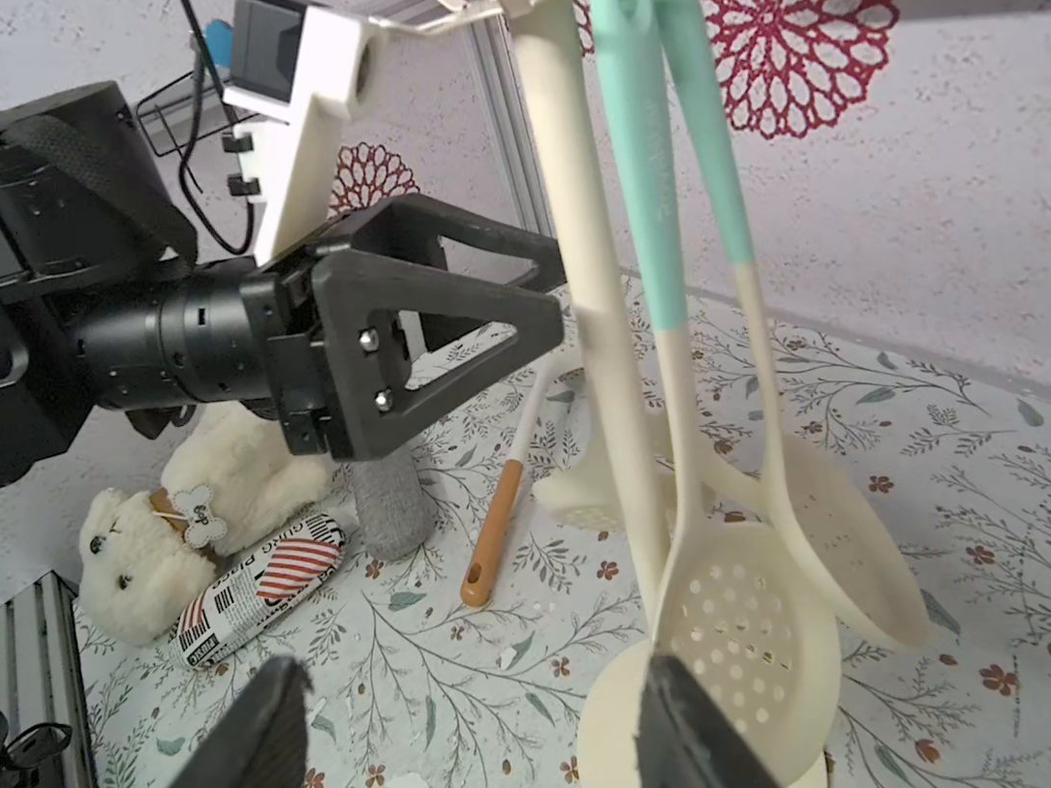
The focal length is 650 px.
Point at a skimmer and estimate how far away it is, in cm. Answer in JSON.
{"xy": [746, 641], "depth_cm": 27.7}
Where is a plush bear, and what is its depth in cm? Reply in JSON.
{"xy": [171, 532], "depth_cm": 59.7}
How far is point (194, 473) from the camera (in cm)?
61.4
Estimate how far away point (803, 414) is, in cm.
57.3
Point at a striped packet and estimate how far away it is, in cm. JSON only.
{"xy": [263, 581], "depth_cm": 56.2}
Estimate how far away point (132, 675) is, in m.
0.58
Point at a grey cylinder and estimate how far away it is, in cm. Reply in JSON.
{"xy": [394, 500], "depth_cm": 59.3}
